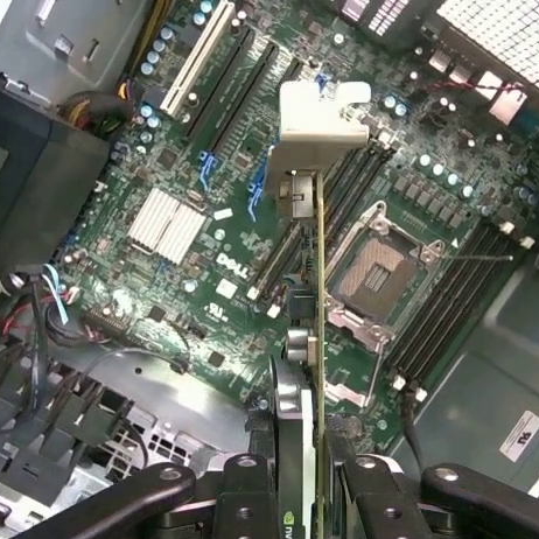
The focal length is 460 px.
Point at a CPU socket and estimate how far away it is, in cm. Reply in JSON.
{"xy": [382, 271], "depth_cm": 36.0}
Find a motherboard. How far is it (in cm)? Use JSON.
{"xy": [180, 257], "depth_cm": 34.2}
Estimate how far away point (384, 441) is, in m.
0.386
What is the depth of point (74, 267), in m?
0.349
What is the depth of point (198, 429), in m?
0.391
